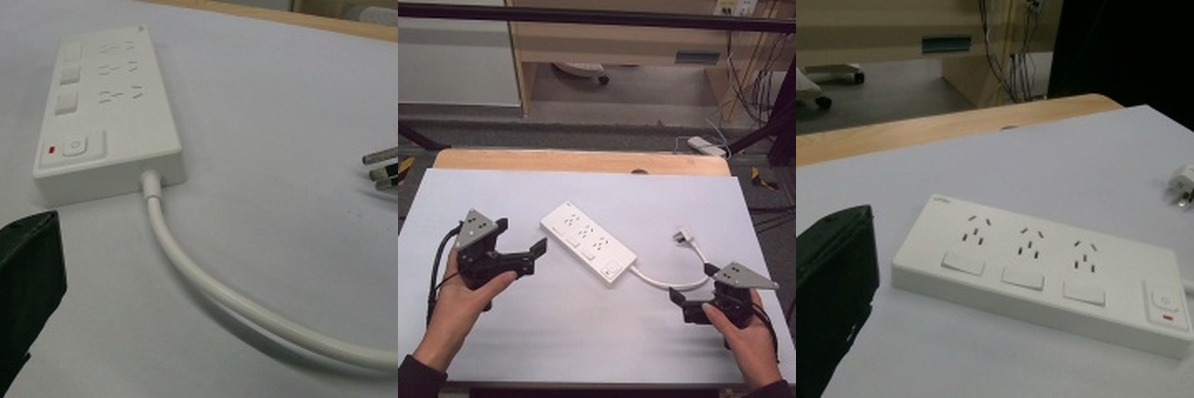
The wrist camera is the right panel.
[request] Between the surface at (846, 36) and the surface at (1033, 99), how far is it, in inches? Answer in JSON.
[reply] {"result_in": 37.0}
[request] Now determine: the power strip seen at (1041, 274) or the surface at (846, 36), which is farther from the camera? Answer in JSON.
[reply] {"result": "surface at (846, 36)"}
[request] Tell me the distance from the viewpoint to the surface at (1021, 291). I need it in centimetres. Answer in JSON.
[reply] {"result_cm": 25.4}
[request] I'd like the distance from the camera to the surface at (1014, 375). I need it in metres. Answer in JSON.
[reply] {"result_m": 0.234}
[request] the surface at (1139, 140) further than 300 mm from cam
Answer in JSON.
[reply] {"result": true}
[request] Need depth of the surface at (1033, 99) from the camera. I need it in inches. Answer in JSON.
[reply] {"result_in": 74.6}
